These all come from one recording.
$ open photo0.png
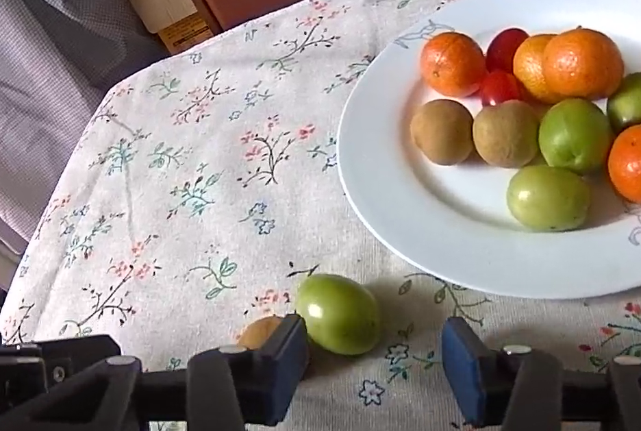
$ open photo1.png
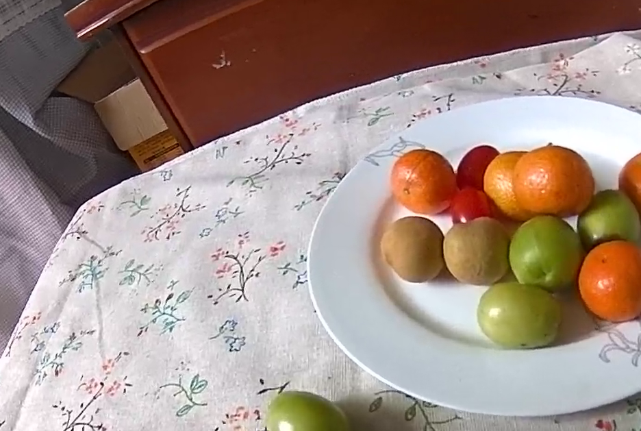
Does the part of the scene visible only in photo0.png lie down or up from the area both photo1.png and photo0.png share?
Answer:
down
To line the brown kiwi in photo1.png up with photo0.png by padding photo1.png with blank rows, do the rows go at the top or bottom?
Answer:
bottom
